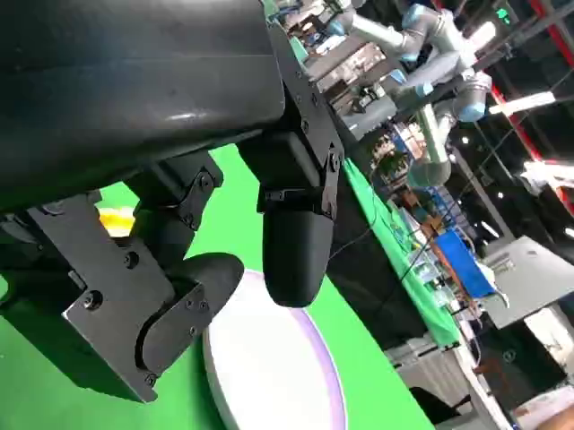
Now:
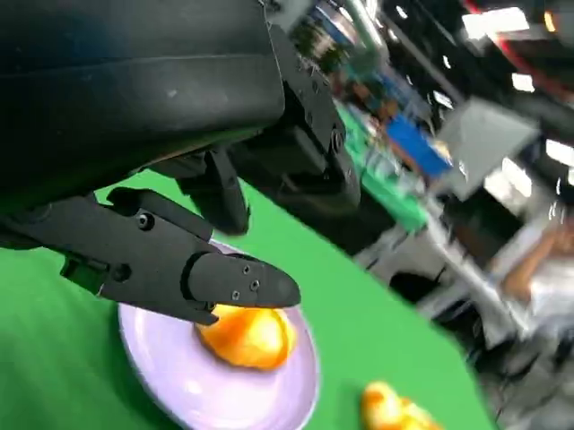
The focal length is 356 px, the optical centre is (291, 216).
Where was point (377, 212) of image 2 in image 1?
[412, 315]
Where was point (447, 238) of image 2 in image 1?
[476, 365]
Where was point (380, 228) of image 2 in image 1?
[410, 332]
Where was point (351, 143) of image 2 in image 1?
[399, 241]
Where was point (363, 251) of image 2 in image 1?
[389, 350]
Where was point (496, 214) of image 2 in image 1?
[532, 354]
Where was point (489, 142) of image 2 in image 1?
[535, 279]
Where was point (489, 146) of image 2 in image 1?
[535, 282]
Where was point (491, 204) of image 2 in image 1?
[528, 342]
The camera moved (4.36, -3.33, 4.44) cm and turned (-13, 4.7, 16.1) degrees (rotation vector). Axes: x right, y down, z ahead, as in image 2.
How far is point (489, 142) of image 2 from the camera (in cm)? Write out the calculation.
Match in image 1: (535, 279)
Lens distortion: small
With the camera's turn undone = (535, 279) rotated by (13, -4.7, -16.1) degrees = (492, 135)
Parallax in y = 135 - 142 = -7 px, too small to triangulate
Depth by eye: about 125.9 cm
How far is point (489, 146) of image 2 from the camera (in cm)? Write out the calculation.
Match in image 1: (535, 282)
Lens distortion: small
With the camera's turn undone = (535, 282) rotated by (13, -4.7, -16.1) degrees = (493, 137)
Parallax in y = 137 - 146 = -9 px, too small to triangulate
Depth by eye: about 124.7 cm
